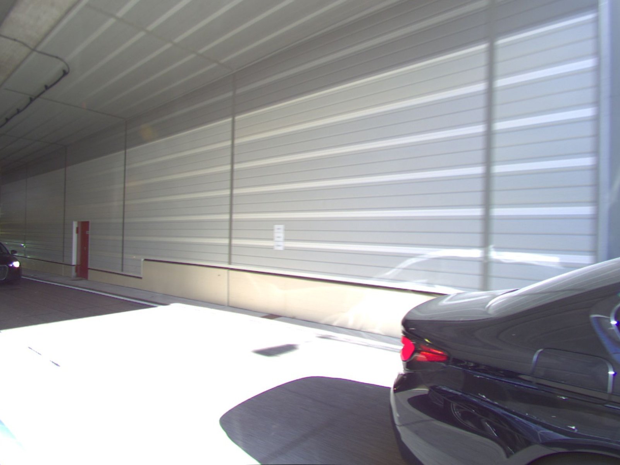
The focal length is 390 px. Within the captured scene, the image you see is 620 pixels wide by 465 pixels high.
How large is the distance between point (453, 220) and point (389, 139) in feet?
4.87

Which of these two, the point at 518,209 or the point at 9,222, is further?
the point at 9,222

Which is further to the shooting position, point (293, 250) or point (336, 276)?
point (293, 250)

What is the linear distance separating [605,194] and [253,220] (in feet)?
17.6

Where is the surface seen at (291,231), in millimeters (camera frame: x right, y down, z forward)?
(-338, -20, 6830)

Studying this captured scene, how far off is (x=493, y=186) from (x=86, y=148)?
13130 mm

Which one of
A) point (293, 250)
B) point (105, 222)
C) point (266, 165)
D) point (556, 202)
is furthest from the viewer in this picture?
point (105, 222)

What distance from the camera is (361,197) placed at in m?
5.90

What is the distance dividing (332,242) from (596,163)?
3494 mm

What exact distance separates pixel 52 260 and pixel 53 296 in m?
6.46

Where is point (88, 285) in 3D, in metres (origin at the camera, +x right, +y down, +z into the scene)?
(-6.84, 1.59, 11.72)

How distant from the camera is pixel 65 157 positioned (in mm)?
14403

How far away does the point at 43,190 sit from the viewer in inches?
627

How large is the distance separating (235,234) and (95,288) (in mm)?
6011

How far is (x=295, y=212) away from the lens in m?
6.78

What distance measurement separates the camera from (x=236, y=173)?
25.9ft

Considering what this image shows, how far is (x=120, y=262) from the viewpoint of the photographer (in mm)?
11192

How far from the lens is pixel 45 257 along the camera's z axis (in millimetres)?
15527

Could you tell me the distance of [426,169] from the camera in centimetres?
526

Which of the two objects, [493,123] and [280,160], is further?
[280,160]

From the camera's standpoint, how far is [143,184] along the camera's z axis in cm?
1035

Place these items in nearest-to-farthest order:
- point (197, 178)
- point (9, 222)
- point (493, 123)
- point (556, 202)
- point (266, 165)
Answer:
point (556, 202) < point (493, 123) < point (266, 165) < point (197, 178) < point (9, 222)

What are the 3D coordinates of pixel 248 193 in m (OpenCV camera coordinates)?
(-1.23, -0.74, 7.62)
